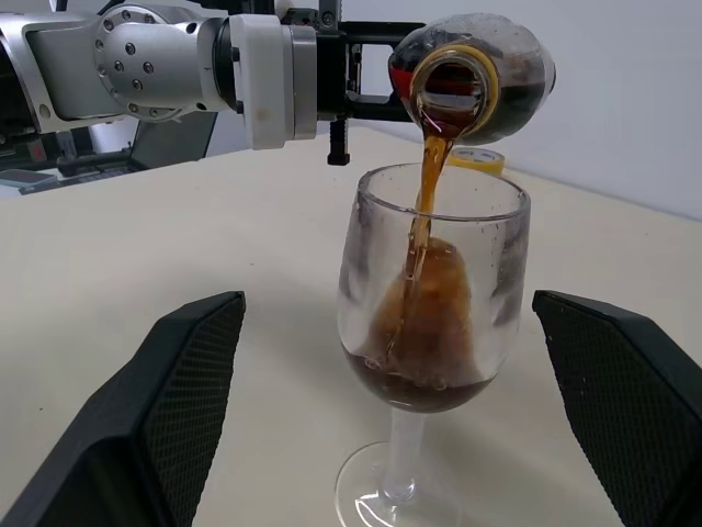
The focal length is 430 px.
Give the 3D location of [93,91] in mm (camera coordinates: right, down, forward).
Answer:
(-141, -98, 242)

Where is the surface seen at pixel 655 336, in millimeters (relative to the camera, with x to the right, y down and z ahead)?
(52, 12, 72)

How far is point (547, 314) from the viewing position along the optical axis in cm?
9.8

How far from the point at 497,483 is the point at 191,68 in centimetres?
28.3

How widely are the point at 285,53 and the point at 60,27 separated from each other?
0.14 metres

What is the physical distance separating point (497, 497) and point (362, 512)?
7.6cm

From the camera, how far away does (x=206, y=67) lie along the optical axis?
0.739ft

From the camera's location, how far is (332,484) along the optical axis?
242mm

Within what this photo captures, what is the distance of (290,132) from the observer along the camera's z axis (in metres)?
0.20

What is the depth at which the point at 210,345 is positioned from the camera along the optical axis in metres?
0.08

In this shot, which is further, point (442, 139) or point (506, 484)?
point (506, 484)

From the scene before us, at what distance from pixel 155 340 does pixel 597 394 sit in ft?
0.26

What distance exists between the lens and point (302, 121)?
0.654ft

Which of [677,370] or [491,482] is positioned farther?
[491,482]

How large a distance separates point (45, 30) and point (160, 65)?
0.06 m

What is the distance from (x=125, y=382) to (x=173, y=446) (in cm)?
1.2

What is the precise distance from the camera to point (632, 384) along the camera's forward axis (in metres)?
0.07

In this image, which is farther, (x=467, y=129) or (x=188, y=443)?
(x=467, y=129)

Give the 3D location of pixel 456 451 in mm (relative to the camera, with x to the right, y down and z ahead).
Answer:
(68, 113, 261)

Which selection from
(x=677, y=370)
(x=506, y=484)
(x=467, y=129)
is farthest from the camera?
(x=506, y=484)

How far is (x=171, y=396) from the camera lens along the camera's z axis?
0.06m

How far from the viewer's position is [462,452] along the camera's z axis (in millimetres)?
260

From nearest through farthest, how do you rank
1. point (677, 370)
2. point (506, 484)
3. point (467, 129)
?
point (677, 370) → point (467, 129) → point (506, 484)
